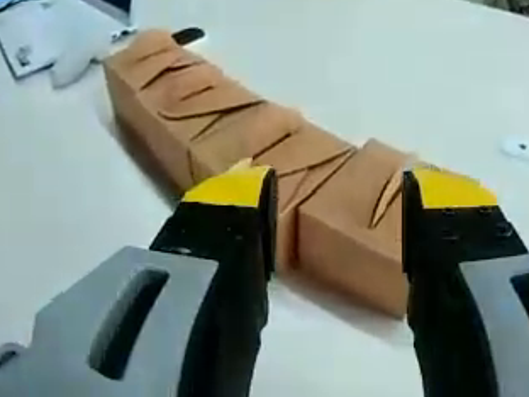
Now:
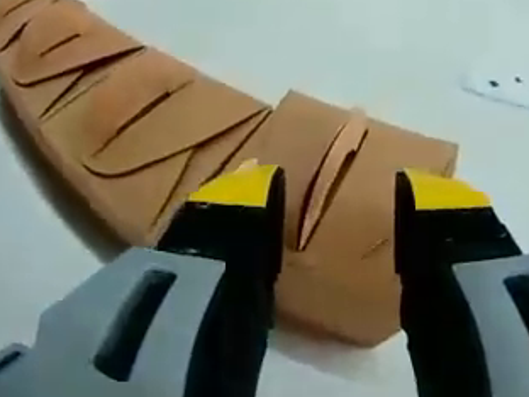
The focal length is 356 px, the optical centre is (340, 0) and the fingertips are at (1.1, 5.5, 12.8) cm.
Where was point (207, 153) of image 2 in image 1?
[313, 173]
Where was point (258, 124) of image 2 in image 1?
[346, 159]
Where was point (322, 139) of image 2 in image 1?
[388, 172]
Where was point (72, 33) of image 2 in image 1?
[206, 85]
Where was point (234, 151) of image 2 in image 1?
[327, 178]
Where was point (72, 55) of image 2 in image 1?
[210, 101]
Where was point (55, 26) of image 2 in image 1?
[193, 78]
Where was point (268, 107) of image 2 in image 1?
[354, 148]
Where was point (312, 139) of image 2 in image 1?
[382, 172]
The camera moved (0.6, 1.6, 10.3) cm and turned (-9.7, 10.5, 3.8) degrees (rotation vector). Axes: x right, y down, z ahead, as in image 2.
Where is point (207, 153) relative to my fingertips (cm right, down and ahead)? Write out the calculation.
Same point in image 1: (313, 173)
Lens distortion: too large to triangulate
Depth ≈ 14.2 cm
Right of the camera ≈ -6.0 cm
Down from the camera ≈ 6.9 cm
From the fingertips = (right, down, depth) − fingertips = (-6.0, 6.9, 14.2) − (1.1, 5.5, 12.8) = (-7.1, 1.4, 1.4) cm
If I closed now, would that point be between the fingertips? no
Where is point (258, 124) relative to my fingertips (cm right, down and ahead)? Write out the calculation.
Same point in image 1: (346, 159)
Lens distortion: too large to triangulate
Depth ≈ 16.7 cm
Right of the camera ≈ -4.1 cm
Down from the camera ≈ 6.2 cm
From the fingertips = (right, down, depth) − fingertips = (-4.1, 6.2, 16.7) − (1.1, 5.5, 12.8) = (-5.2, 0.7, 3.9) cm
If I closed now, would that point be between the fingertips? no
